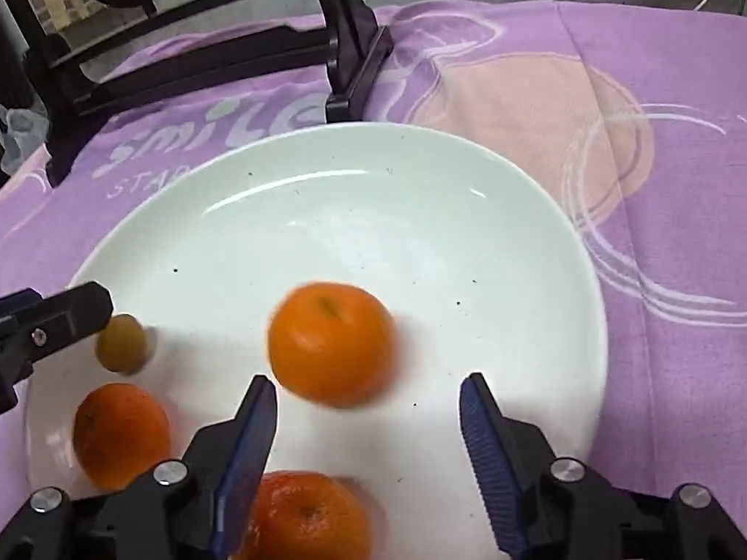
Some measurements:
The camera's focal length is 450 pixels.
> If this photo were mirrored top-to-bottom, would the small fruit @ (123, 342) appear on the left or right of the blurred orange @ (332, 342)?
Left.
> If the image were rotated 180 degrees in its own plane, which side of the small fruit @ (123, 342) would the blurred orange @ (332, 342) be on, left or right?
Left.
